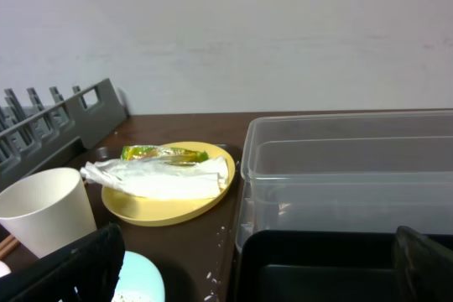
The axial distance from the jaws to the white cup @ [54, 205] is 13.3 centimeters.
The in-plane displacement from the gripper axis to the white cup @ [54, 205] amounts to 18.6 centimeters left and 7.9 centimeters down.
